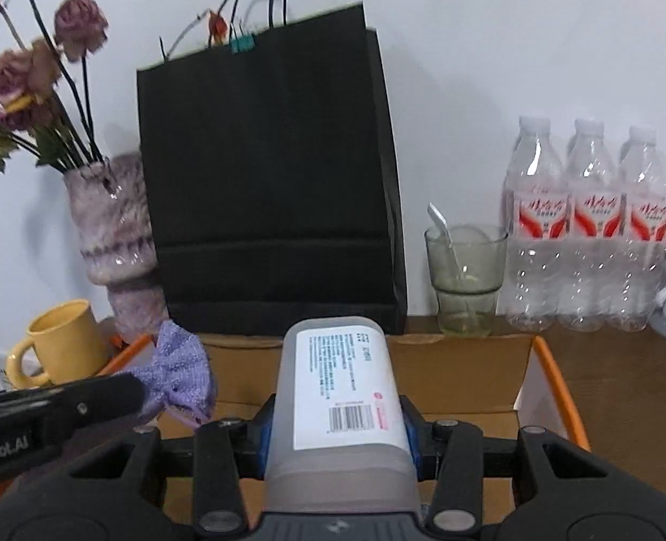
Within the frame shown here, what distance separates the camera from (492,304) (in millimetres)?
388

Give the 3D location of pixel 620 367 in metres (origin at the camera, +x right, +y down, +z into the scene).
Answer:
(0.281, 0.088, 0.305)

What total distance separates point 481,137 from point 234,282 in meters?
0.302

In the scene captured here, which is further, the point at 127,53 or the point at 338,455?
the point at 127,53

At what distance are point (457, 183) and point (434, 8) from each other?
0.659 feet

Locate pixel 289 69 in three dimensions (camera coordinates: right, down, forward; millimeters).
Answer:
(-38, -176, 314)

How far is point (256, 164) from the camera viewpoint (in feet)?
1.149

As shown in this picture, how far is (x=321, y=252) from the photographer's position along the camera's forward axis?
0.357 meters

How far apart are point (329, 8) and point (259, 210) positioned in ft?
0.819

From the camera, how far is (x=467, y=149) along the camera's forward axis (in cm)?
40.1

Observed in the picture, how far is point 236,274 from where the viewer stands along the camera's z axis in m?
0.392

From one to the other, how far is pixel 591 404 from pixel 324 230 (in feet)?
0.918

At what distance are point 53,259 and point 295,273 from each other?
57.1 cm

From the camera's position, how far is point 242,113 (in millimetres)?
341

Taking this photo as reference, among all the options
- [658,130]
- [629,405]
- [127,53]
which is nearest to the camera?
[629,405]

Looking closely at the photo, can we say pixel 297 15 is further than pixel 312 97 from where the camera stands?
Yes

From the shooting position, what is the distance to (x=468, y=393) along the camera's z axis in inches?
11.16

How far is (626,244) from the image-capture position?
0.333 m

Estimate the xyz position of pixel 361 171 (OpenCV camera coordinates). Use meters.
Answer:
(0.023, -0.081, 0.319)

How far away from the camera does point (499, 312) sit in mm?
402

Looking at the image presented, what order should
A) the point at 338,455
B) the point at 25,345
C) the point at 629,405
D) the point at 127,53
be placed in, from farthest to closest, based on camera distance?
the point at 127,53
the point at 25,345
the point at 629,405
the point at 338,455

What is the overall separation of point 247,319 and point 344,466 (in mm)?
336
